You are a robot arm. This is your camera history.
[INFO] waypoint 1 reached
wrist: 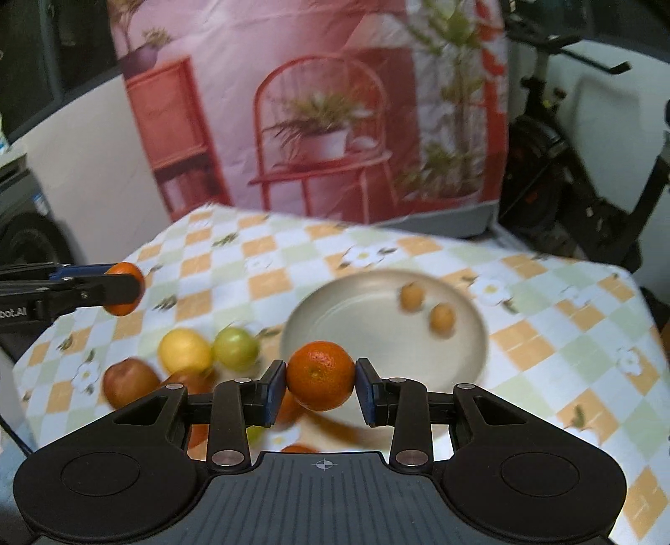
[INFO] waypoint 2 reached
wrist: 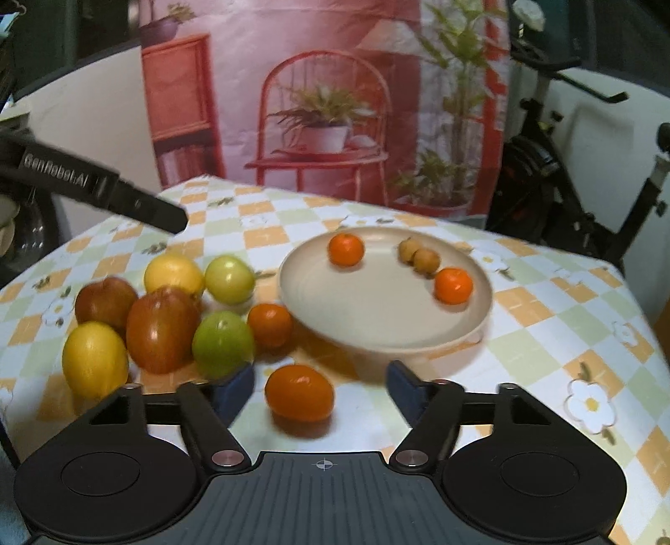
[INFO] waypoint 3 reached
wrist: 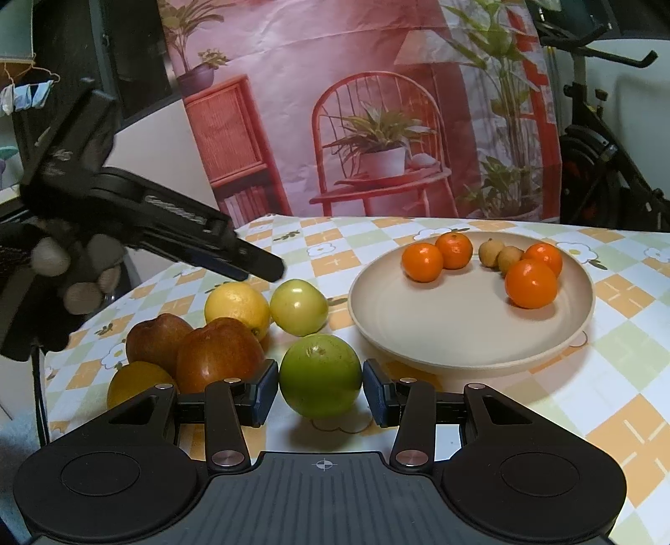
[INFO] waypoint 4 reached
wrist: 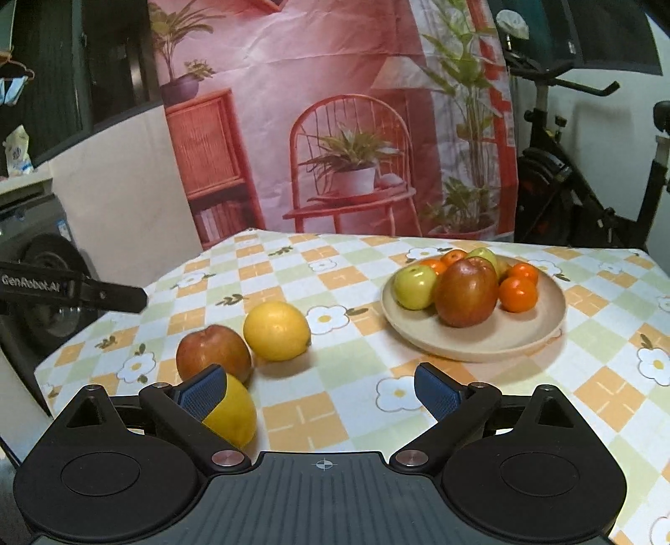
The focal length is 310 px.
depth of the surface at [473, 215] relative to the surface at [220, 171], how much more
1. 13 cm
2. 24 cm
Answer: 2
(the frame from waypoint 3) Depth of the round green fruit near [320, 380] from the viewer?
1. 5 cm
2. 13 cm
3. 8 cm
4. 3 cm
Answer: 2
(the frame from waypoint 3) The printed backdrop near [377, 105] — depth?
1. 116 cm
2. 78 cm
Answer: 2
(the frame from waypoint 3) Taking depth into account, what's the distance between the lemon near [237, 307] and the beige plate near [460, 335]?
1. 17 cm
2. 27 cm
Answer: 1
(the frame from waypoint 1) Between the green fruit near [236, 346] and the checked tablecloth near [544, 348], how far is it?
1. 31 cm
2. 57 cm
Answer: 1
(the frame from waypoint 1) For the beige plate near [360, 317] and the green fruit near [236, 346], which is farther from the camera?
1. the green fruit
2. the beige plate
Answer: 2
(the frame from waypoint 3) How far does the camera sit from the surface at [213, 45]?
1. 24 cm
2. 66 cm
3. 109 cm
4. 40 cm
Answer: 2
